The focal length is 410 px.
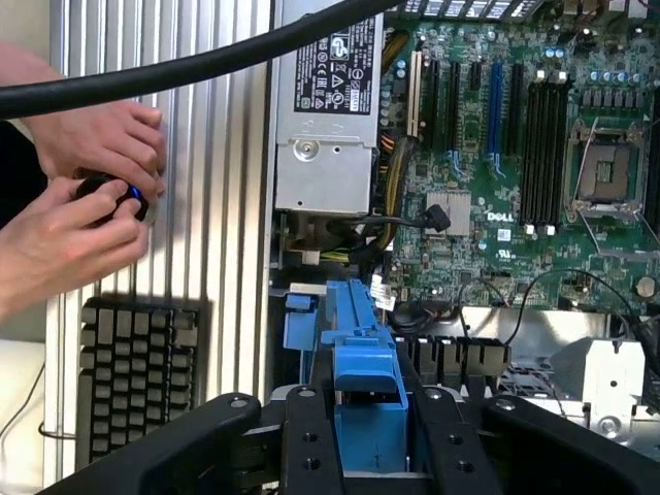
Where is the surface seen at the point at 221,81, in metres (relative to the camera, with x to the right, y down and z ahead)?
(-0.116, -0.182, 0.433)

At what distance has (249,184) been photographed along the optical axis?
43.9 cm

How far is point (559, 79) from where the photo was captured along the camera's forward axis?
38.7 centimetres

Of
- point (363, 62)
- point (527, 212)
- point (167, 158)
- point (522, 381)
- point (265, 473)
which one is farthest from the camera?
point (167, 158)

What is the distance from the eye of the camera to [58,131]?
1.268 ft

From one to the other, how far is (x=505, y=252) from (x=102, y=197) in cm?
39.3

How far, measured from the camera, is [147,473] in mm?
76

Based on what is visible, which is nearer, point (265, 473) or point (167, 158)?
point (265, 473)

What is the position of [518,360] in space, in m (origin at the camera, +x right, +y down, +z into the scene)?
(0.202, 0.117, 0.433)

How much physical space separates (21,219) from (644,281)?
597 millimetres

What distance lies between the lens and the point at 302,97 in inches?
10.48

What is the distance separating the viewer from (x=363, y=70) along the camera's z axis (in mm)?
264

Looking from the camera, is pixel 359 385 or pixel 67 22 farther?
pixel 67 22

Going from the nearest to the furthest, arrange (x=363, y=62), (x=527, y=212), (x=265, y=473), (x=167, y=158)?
(x=265, y=473) → (x=363, y=62) → (x=527, y=212) → (x=167, y=158)

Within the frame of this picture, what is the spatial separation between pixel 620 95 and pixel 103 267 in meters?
0.527

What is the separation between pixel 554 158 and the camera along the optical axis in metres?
0.407

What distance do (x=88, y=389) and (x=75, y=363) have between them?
2.04 inches

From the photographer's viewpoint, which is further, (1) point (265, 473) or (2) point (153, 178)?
(2) point (153, 178)

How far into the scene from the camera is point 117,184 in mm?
386

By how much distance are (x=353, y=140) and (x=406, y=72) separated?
186 millimetres

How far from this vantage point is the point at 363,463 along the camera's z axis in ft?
0.371

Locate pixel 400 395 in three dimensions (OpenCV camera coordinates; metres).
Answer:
(0.020, 0.041, 0.114)

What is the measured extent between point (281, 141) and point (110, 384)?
0.332 metres
